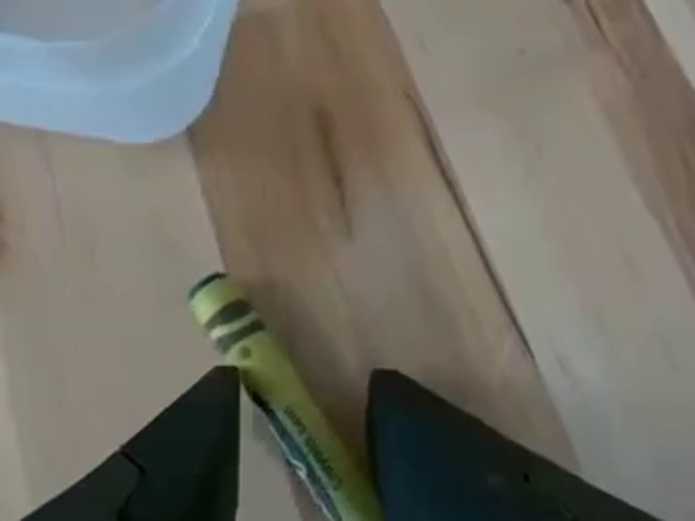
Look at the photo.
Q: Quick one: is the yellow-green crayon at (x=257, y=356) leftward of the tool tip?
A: Yep.
